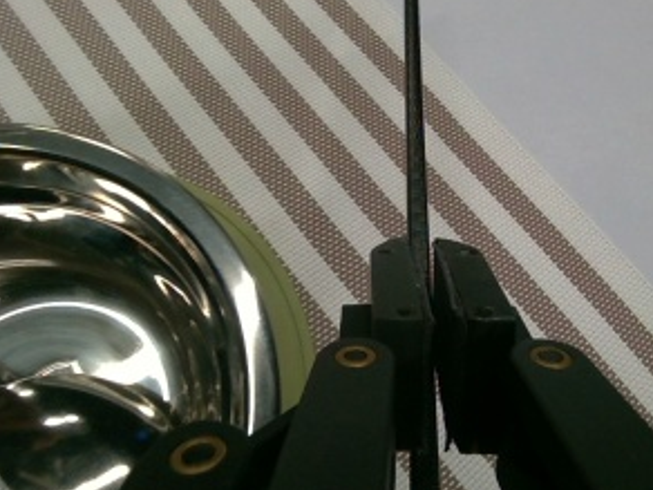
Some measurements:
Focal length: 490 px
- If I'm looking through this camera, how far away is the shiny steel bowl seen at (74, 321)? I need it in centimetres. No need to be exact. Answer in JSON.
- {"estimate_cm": 16}
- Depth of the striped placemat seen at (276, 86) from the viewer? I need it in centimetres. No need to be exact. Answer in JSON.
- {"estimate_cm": 20}
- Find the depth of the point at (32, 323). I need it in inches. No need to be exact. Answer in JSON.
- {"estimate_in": 6}
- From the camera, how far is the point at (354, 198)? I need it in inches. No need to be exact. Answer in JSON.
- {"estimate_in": 7}
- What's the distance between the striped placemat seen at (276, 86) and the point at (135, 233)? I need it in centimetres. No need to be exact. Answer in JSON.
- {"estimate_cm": 9}
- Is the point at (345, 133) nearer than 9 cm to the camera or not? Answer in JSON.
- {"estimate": false}
